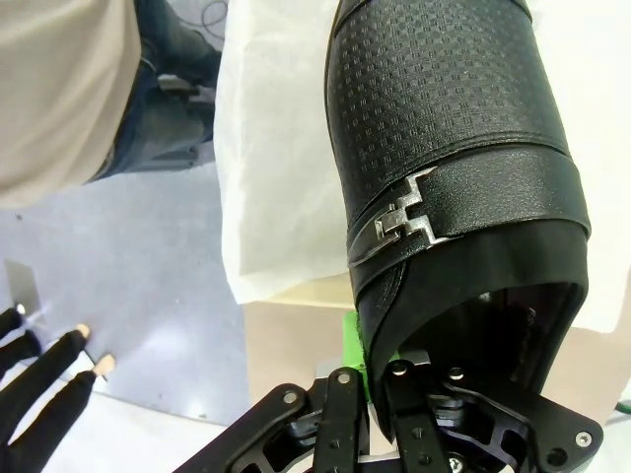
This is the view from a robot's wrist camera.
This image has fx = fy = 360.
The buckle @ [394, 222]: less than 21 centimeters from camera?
yes

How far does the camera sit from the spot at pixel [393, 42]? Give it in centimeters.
11.0 centimeters, roughly.

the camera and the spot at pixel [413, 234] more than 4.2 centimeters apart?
yes

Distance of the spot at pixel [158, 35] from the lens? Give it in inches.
18.7 inches or so.

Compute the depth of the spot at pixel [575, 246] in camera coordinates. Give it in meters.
Depth: 0.087 meters.

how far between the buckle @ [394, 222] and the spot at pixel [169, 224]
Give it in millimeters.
Around 1386 millimeters.

